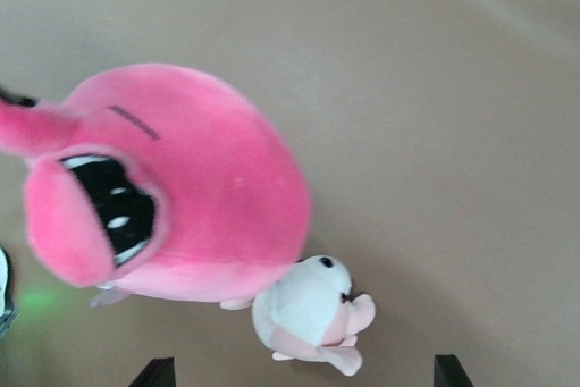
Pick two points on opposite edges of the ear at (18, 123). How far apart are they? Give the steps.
Actual size ≈ 2.1 cm
Edge pixels: (13, 153), (22, 107)
Size in the image = √((22 - 13)² + (153 - 107)²) = 47 px
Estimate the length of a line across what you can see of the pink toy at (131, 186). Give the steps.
Actual size ≈ 14.5 cm
Edge pixels: (26, 197), (300, 171)
Size in the image = √((300 - 26)² + (197 - 171)²) = 275 px
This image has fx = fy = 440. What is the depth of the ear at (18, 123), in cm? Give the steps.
Depth = focal length × actual size / size in the image = 440 × 2.1 / 47 = 19.7 cm
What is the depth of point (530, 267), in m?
0.519
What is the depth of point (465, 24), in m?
0.591
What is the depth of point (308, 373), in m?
0.590
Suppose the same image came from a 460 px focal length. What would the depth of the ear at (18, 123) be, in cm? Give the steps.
Depth = focal length × actual size / size in the image = 460 × 2.1 / 47 = 20.6 cm
